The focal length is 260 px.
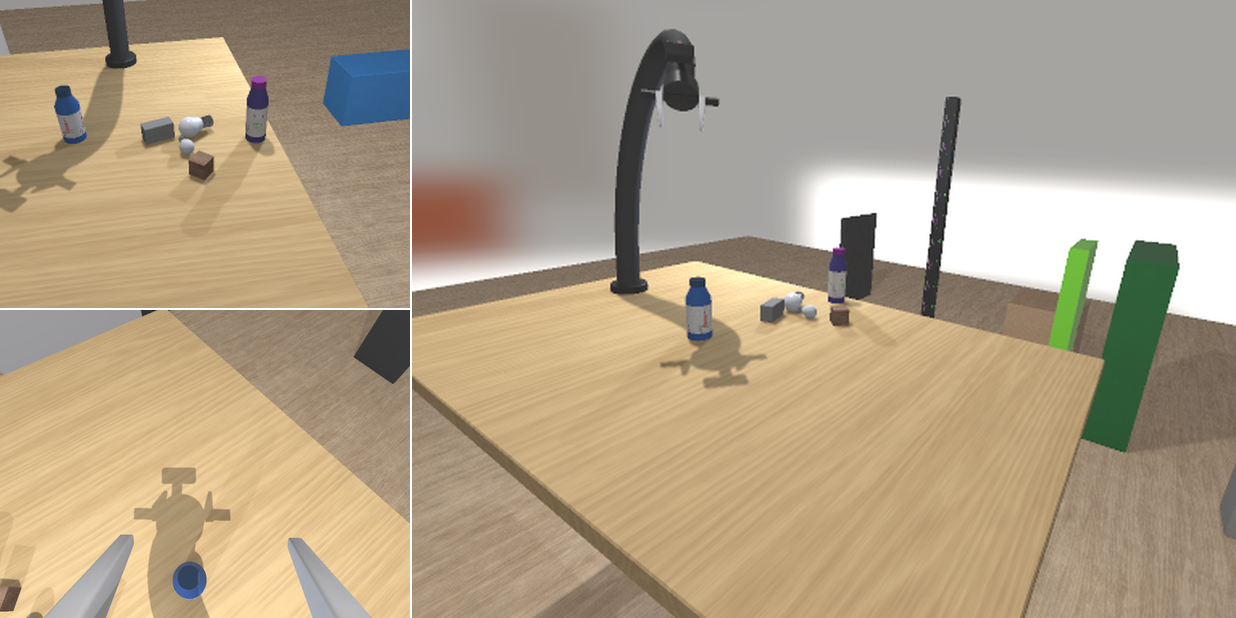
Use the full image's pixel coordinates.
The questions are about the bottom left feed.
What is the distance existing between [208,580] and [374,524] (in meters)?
0.335

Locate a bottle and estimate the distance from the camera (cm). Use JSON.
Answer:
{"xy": [189, 580], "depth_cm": 34.7}

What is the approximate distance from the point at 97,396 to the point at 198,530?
1.338ft

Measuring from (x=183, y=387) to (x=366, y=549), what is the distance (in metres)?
0.527

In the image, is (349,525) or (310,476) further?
(310,476)

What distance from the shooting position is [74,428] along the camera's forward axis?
1.952 feet

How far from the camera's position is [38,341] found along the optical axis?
1360mm

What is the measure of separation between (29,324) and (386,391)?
2283mm

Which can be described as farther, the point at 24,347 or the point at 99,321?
the point at 99,321

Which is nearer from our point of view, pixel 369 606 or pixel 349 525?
pixel 369 606

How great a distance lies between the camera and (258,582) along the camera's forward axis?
1.498ft

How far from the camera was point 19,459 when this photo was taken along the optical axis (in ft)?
1.821

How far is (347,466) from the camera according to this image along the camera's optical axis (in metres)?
1.646

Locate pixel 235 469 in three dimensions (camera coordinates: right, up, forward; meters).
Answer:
(0.064, -0.010, 0.559)

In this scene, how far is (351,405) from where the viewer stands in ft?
6.155

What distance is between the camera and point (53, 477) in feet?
1.765

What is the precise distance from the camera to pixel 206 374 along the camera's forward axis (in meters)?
0.684

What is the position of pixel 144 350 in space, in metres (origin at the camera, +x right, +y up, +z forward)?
(-0.163, 0.308, 0.720)
